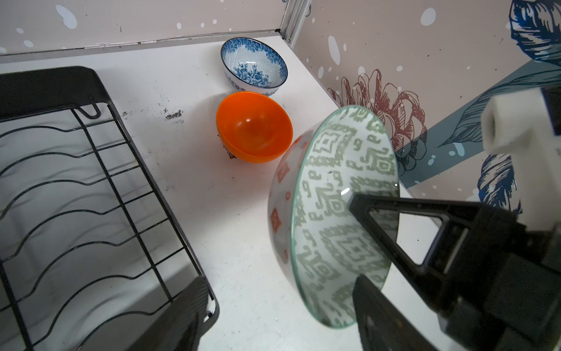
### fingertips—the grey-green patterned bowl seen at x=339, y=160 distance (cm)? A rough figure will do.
10

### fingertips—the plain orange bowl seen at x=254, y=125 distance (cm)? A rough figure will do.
26

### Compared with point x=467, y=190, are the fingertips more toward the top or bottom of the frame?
bottom

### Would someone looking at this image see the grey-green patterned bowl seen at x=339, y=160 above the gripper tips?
yes

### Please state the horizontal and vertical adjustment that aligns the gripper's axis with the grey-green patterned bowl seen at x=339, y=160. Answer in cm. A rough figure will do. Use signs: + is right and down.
5, -2

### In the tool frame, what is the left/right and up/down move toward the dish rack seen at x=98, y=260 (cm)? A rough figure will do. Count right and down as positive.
-19, 8

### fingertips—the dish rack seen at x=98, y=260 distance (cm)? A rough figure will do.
22

